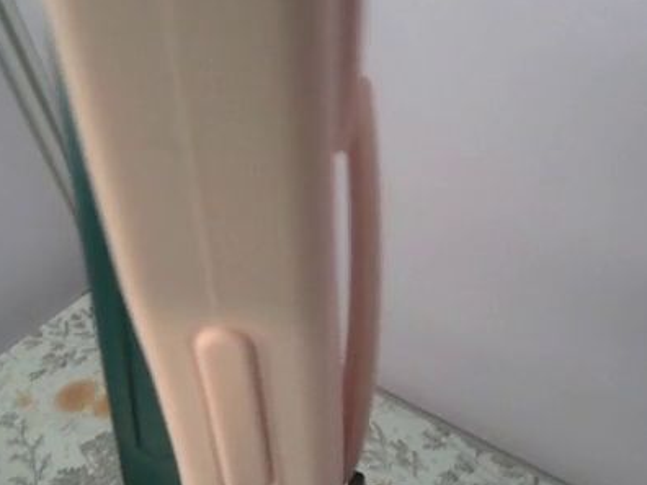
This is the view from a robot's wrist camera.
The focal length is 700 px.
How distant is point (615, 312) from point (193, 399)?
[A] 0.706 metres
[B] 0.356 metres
B
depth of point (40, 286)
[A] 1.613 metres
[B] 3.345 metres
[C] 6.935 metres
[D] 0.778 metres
D
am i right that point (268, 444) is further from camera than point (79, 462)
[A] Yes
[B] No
B
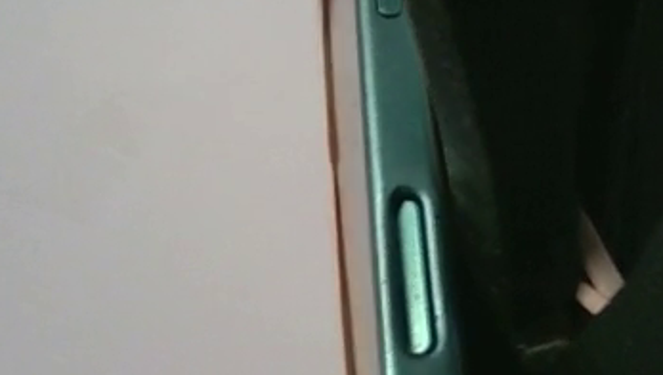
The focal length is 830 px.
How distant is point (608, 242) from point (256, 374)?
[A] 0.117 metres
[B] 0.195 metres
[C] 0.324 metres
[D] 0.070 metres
C
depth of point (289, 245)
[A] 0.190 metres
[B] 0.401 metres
B
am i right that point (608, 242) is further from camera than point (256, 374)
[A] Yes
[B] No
B
